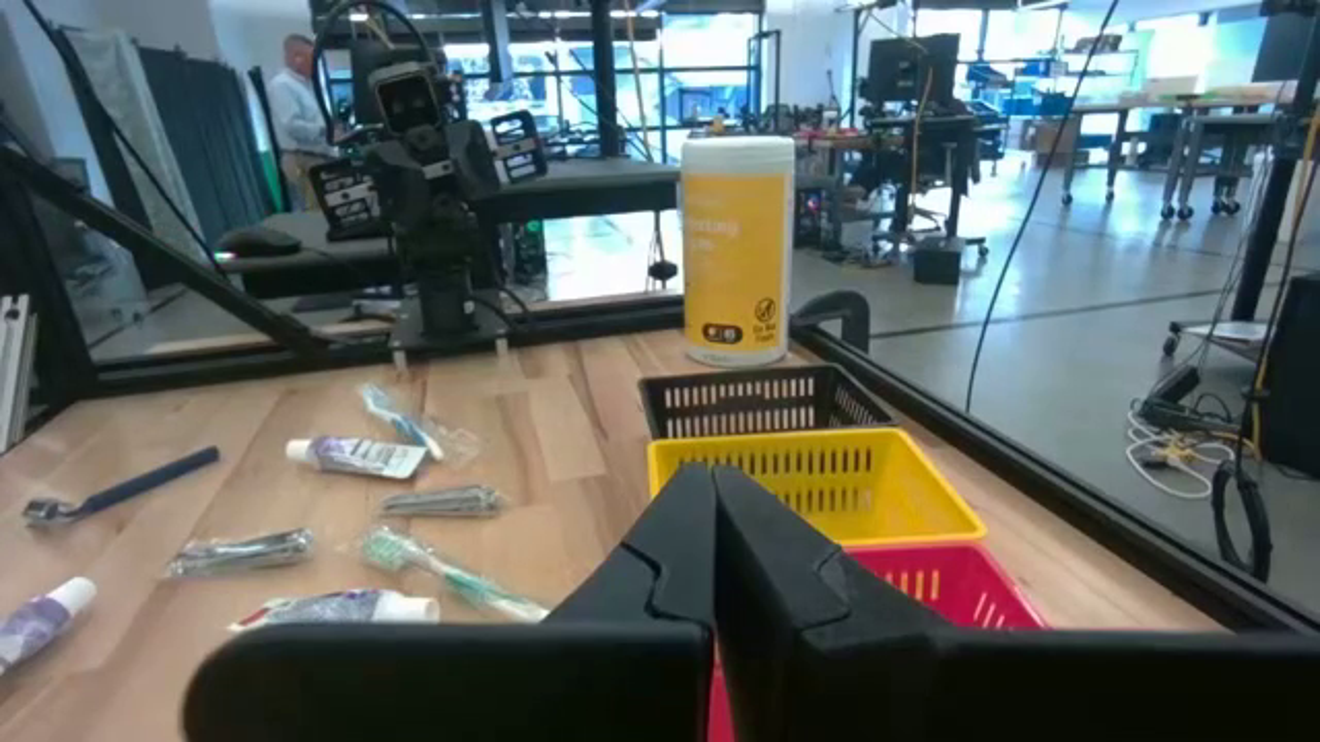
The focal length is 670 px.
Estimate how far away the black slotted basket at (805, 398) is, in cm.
47.5
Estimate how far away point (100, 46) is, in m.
3.51
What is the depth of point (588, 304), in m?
0.82
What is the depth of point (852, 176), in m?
4.53
